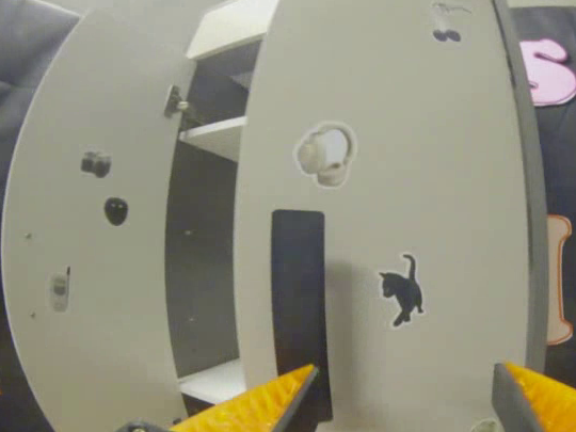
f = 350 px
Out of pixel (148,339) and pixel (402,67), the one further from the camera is pixel (148,339).
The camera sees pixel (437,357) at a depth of 24.9 centimetres.
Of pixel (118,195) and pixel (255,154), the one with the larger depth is pixel (118,195).
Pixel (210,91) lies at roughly 62.3 centimetres from the camera.
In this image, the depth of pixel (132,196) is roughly 47.4 centimetres.
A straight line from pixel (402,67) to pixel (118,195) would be 40.3 centimetres long.
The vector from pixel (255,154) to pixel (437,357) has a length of 23.8 centimetres.
